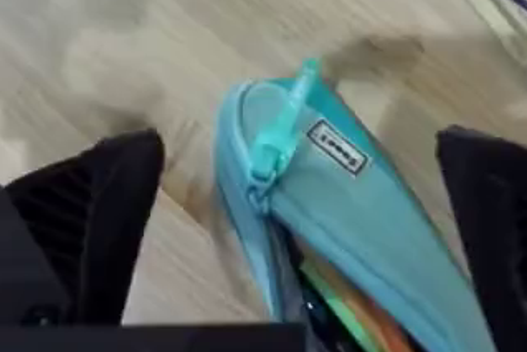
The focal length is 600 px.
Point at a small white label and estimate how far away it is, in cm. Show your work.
Position in the image: (331, 142)
Endpoints: (312, 126), (363, 168)
Size in the image = sqrt((363 - 312)^2 + (168 - 126)^2) = 66 px
Physical size ≈ 3.3 cm
Depth = focal length * physical size / size in the image = 600 * 3.3 / 66 = 30.0 cm
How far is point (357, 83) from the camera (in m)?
0.346
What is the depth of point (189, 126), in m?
0.359
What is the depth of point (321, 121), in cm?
31.1
